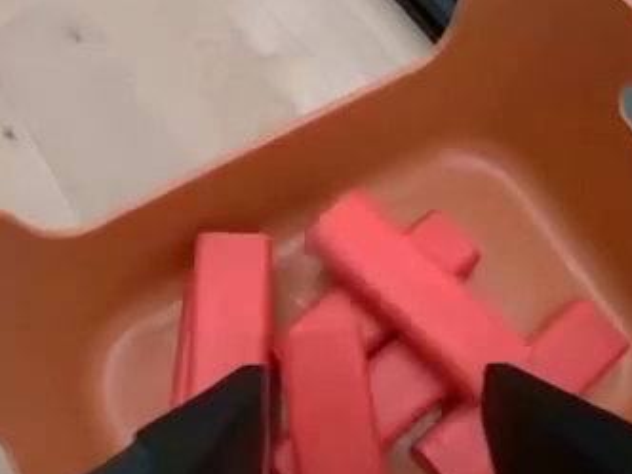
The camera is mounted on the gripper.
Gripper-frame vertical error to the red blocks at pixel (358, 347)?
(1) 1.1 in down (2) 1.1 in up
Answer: 1
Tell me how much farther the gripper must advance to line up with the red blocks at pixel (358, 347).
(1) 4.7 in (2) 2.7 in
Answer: 2
